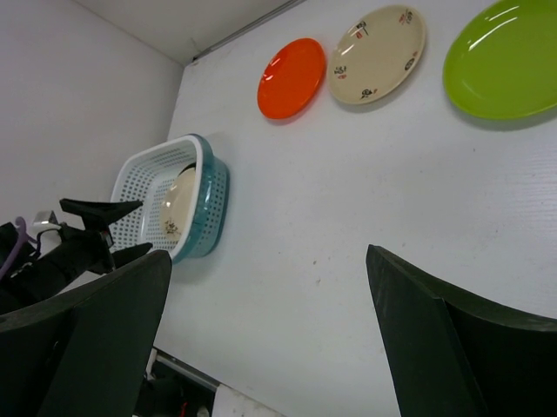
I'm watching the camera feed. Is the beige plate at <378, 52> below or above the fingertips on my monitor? The beige plate at <378, 52> appears above the fingertips in the image.
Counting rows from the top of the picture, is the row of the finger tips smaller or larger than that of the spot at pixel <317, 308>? The row number is smaller for the finger tips.
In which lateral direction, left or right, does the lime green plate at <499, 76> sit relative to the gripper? It's right for the lime green plate at <499, 76>.
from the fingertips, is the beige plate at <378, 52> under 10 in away no
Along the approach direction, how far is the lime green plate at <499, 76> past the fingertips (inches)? Looks like 10.3 in.
